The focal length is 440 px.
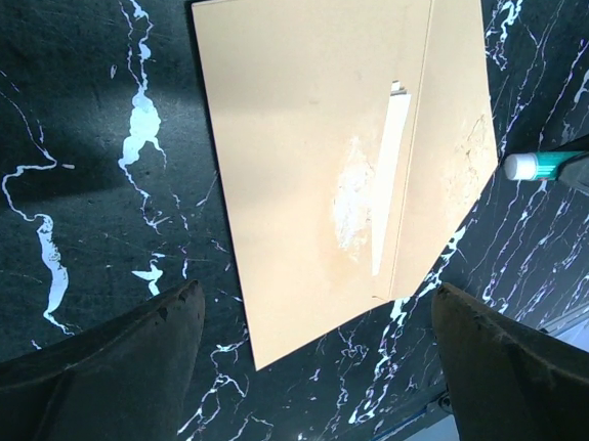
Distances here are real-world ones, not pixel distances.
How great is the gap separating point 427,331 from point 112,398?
1.201ft

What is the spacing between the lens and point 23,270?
0.564 feet

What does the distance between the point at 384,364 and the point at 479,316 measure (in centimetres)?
31.8

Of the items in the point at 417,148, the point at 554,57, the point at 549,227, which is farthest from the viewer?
the point at 549,227

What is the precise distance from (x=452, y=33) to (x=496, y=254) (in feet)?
0.79

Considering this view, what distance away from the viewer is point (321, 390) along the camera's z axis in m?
0.36

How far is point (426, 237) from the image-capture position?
30.4 cm

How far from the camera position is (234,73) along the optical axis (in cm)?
16.8

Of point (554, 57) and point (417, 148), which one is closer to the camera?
point (417, 148)

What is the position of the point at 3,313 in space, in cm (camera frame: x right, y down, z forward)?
(-11.4, 3.7, 17.8)

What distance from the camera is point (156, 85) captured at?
0.16 m

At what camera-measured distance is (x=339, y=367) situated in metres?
0.36

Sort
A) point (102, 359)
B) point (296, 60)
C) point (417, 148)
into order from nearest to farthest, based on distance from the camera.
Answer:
point (102, 359) → point (296, 60) → point (417, 148)

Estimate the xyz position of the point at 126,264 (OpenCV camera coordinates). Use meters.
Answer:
(-0.072, 0.019, 0.194)

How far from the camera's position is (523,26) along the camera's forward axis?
0.777 feet

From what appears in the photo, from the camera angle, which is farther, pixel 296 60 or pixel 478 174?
pixel 478 174

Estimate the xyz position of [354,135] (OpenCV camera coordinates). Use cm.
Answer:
(3.0, -4.1, 21.5)

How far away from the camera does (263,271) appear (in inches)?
9.40

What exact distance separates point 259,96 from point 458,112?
5.02 inches

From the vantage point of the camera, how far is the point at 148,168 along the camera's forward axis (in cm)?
17.4

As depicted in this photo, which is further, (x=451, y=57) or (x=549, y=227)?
(x=549, y=227)

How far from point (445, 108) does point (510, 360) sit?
0.602ft

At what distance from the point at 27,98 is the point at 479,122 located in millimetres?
229
